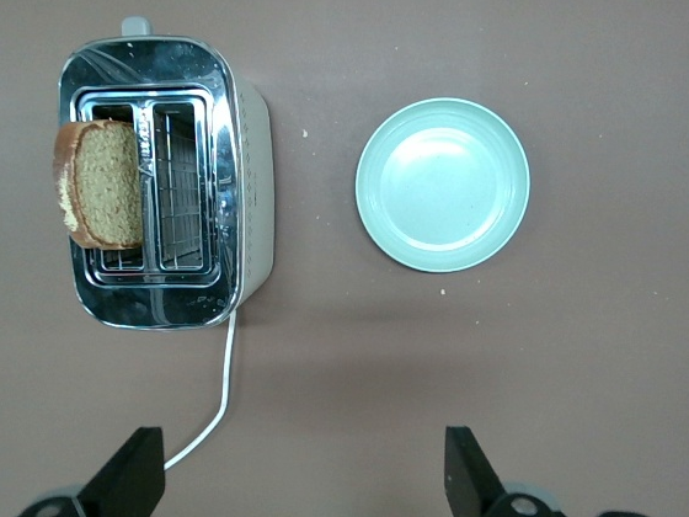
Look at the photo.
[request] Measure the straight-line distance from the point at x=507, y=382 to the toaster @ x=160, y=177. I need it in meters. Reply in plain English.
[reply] The distance separating the point at x=507, y=382 and the toaster @ x=160, y=177 is roughly 0.471 meters.
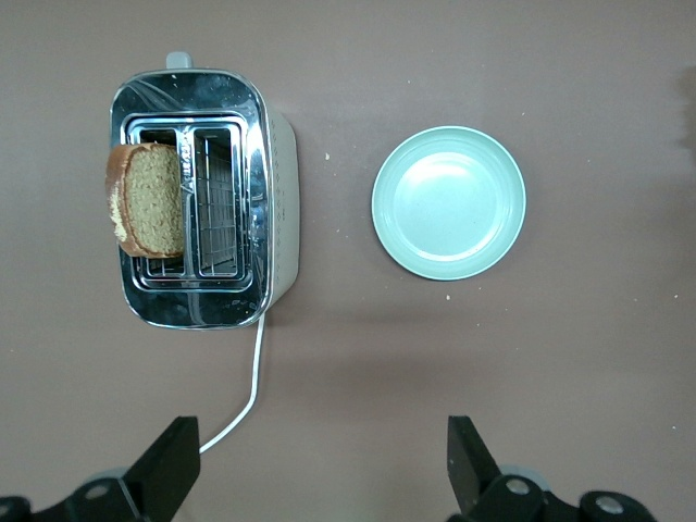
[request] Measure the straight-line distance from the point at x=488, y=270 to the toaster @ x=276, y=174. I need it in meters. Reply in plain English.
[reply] The distance separating the point at x=488, y=270 and the toaster @ x=276, y=174 is roughly 0.323 meters.
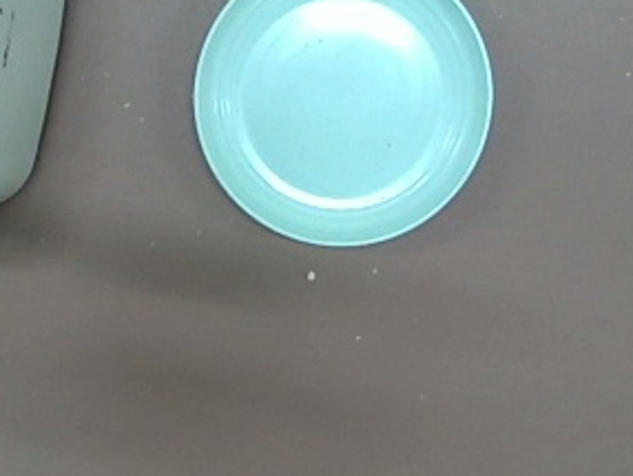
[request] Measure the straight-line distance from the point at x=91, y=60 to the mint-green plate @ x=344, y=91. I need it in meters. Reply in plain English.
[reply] The distance separating the point at x=91, y=60 and the mint-green plate @ x=344, y=91 is roughly 0.176 meters.
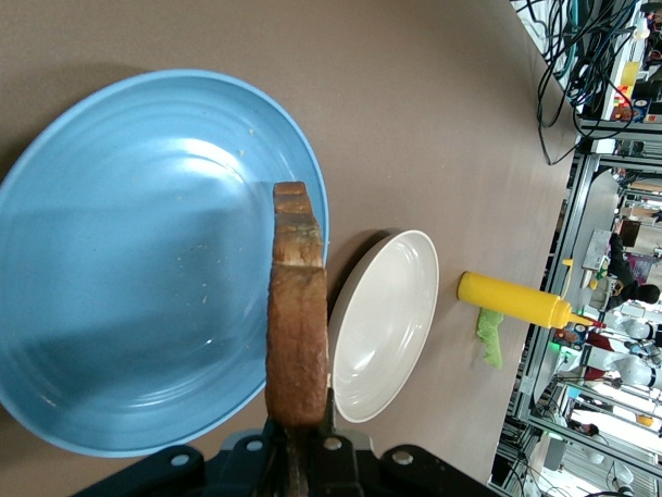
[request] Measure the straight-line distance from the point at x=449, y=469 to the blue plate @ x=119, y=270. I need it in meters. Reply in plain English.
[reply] The distance separating the point at x=449, y=469 and the blue plate @ x=119, y=270 is roughly 0.175 meters.
